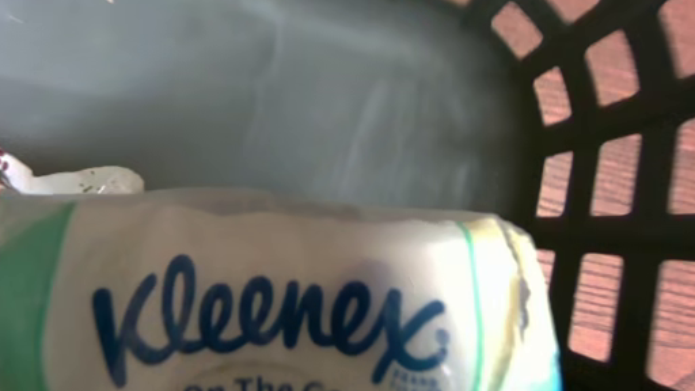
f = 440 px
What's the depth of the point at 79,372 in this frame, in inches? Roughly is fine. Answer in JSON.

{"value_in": 2}

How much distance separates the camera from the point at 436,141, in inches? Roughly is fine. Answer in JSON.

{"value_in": 6}

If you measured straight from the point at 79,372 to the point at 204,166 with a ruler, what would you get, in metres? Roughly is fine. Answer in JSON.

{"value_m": 0.10}

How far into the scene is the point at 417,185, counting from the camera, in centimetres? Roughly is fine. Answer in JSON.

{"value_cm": 16}

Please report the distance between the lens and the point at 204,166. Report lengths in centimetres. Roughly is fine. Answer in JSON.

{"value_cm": 15}

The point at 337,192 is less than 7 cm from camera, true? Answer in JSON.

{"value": false}

